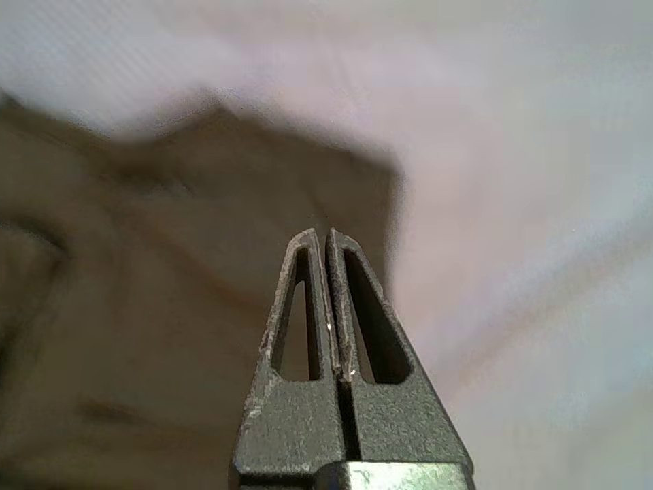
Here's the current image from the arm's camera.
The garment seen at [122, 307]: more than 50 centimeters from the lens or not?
no
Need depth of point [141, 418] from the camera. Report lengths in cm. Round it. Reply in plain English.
It's 31 centimeters away.
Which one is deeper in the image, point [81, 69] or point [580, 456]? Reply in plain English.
Farther: point [81, 69]
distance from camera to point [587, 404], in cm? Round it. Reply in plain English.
Looks like 30 centimeters.
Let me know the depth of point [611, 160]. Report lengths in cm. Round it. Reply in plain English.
31 centimeters or so.
